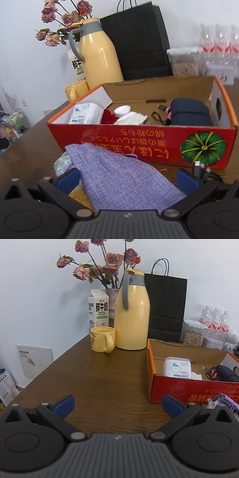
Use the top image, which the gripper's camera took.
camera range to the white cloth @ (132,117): 0.329 m
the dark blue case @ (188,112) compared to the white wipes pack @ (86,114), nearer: The dark blue case
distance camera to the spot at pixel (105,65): 0.501 m
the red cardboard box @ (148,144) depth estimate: 0.190 m
